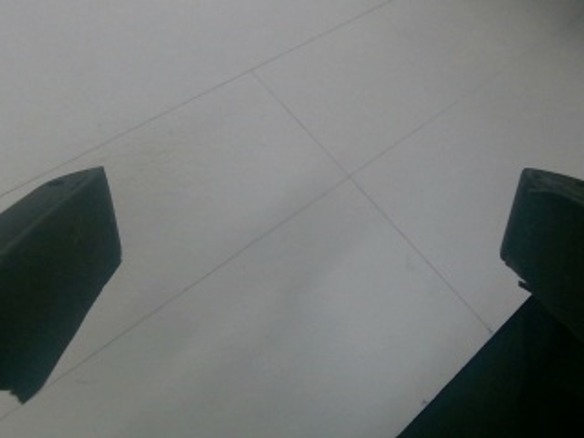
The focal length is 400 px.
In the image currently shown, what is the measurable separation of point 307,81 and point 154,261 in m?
0.144

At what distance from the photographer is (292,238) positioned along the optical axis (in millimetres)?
204

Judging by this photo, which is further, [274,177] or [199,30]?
[199,30]

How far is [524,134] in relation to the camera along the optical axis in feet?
0.828

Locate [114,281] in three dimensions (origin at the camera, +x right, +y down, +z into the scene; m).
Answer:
(-0.084, 0.030, 0.184)

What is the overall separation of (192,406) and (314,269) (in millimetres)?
83

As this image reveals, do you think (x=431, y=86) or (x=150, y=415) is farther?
(x=431, y=86)

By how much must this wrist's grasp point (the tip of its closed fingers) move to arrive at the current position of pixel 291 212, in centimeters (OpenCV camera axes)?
(-0.3, 0.1, 10.2)

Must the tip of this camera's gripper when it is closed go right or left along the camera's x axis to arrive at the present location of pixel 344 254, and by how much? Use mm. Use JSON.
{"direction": "right", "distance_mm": 24}

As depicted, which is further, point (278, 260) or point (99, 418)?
point (278, 260)

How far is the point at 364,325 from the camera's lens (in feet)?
0.625

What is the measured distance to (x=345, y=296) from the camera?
0.195 meters

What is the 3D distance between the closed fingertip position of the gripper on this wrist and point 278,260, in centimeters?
9.5

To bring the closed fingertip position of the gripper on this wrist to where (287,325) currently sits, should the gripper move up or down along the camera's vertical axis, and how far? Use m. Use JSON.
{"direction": "down", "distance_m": 0.055}

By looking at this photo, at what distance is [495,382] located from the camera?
0.188m

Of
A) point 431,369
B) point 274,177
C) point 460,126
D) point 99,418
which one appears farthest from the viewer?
point 460,126

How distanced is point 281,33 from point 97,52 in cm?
11.6

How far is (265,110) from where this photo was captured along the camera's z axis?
0.772 feet

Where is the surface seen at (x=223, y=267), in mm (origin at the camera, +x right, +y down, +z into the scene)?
(-34, 24, 193)

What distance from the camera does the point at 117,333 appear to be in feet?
0.573

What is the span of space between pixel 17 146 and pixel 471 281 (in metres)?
0.249

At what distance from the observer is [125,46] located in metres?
0.242

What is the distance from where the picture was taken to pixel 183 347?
17.6cm

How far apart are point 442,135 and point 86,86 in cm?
21.4

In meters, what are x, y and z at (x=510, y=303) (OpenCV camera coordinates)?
(0.112, 0.044, 0.205)

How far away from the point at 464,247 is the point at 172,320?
0.155 m

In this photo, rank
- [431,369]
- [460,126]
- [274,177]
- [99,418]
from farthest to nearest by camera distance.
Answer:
[460,126], [274,177], [431,369], [99,418]
